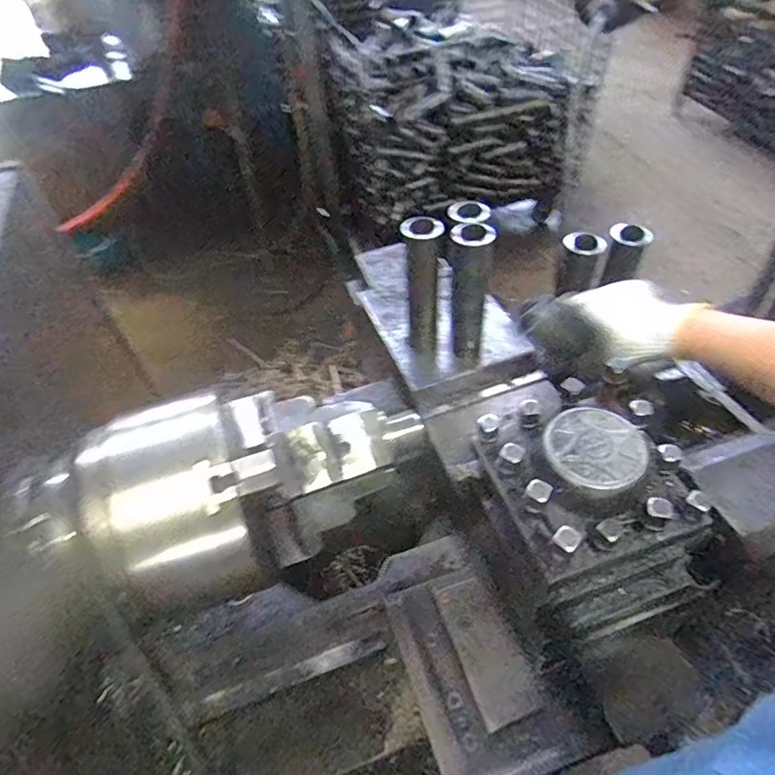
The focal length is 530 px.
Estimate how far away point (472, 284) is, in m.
0.670
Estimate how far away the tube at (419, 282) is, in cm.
70.8
